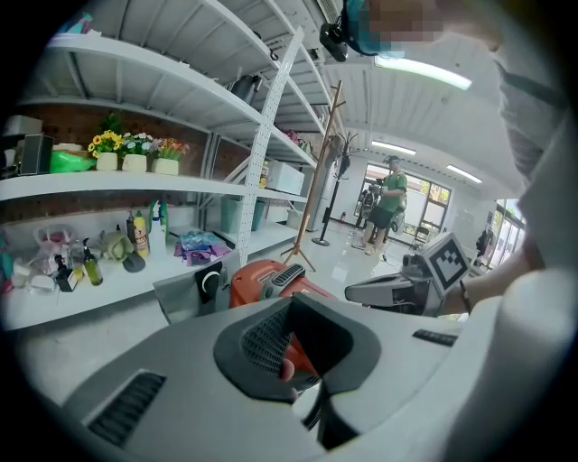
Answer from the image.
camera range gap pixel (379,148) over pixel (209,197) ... 9 feet.
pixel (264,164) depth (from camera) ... 3 feet.
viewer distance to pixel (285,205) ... 8 feet.
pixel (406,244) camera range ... 14 feet.
